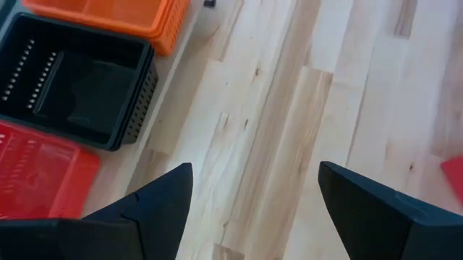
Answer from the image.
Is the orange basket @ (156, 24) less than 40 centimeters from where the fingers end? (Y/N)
Y
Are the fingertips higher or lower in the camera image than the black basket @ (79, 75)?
The fingertips are lower in the camera image.
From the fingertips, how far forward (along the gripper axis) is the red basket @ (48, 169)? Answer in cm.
Still 14.6 centimeters.
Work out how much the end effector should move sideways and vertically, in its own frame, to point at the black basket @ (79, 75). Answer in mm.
Move the gripper 201 millimeters to the left and 24 millimeters up.
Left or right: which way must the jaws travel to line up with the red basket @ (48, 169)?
Easy: left.
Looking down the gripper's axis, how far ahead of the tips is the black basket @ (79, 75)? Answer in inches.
I'd say 7.7 inches.
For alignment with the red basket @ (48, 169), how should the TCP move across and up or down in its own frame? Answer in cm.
The in-plane displacement from the gripper axis to the red basket @ (48, 169) amounts to 23.0 centimeters to the left and 8.0 centimeters down.
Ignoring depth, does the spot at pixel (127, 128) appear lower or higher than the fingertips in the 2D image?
In the 2D image, the spot at pixel (127, 128) appears higher than the fingertips.
